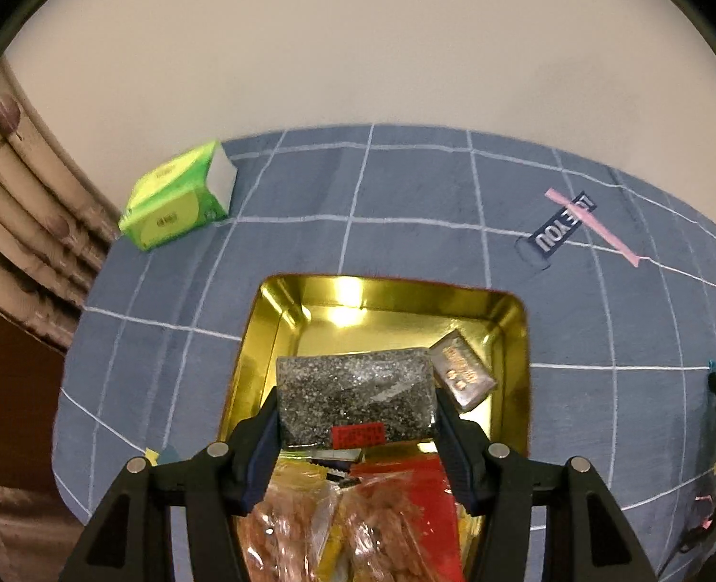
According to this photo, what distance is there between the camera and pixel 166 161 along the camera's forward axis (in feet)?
1.46

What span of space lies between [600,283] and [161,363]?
1.393 ft

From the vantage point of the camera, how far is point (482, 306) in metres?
0.19

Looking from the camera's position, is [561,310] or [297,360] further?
[561,310]

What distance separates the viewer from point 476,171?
0.944 ft

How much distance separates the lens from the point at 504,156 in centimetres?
29.7

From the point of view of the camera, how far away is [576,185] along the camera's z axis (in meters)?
0.27

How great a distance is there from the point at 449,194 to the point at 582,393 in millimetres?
220

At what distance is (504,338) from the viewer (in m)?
0.19

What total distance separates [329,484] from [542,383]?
16.6cm

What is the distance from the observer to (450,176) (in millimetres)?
287

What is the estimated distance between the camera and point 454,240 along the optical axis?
9.75 inches

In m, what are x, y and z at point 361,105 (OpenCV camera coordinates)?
(0.005, -0.244, 0.331)

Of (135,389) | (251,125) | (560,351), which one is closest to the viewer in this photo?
(560,351)

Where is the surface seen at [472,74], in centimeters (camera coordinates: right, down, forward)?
(13.5, -26.3, 26.0)

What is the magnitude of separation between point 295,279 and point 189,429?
0.510ft

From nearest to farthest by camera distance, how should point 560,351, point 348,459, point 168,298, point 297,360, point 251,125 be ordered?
point 297,360, point 348,459, point 560,351, point 168,298, point 251,125

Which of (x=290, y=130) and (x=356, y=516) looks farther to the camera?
(x=290, y=130)

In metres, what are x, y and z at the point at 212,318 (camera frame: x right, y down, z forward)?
(-0.130, 0.023, 0.241)

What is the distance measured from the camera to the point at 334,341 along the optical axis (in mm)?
217

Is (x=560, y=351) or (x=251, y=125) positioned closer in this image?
(x=560, y=351)

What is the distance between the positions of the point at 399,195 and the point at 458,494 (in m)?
0.26

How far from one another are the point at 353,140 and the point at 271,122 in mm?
136
